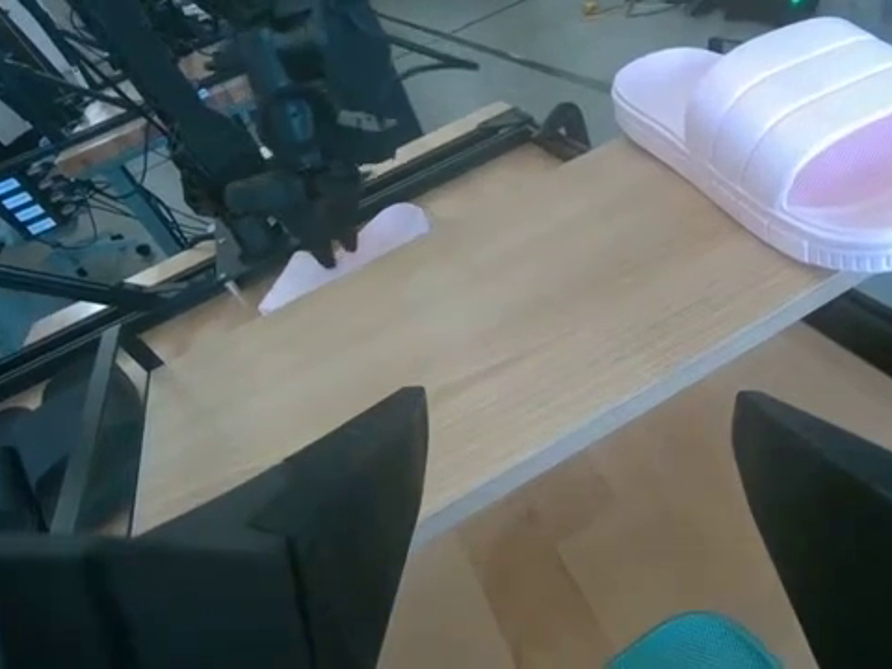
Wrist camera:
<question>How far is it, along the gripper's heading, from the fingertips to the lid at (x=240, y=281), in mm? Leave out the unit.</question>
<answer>lid not found</answer>
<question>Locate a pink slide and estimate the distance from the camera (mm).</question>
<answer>(x=824, y=134), 241 mm</answer>
